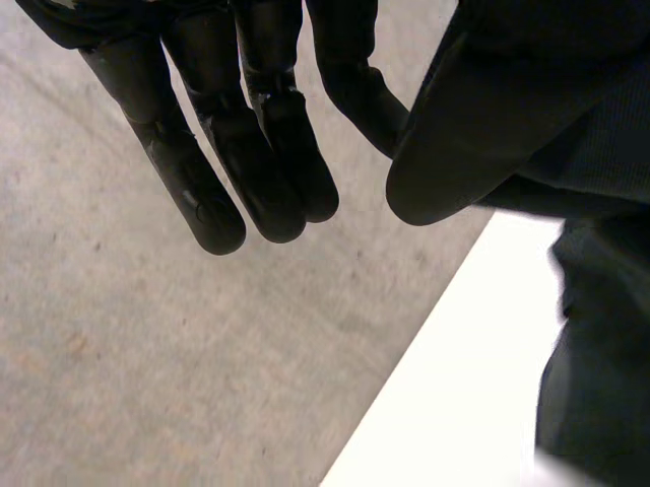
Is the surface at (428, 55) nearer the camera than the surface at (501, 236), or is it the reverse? surface at (501, 236)
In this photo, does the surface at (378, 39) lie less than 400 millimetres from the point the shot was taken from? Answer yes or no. No
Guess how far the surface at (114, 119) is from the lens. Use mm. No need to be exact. 647
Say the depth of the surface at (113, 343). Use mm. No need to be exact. 572
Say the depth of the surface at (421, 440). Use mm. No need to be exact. 459
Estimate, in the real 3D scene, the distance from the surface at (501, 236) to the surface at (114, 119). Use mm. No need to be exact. 680
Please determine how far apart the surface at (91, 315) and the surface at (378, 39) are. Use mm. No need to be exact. 747
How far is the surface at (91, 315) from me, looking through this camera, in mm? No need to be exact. 573
